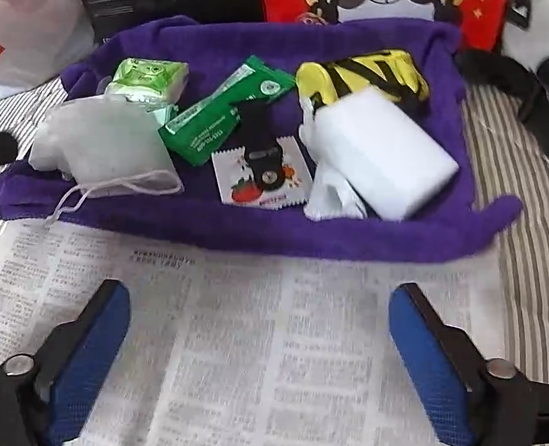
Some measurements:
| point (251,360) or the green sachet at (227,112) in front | point (251,360) |
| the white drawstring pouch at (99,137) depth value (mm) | 265 |
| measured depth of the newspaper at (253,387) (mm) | 207 |
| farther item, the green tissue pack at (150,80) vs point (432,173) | green tissue pack at (150,80) |
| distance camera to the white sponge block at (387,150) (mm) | 225 |
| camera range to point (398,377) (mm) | 199 |
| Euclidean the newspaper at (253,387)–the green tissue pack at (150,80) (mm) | 267 |
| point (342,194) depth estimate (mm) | 230 |
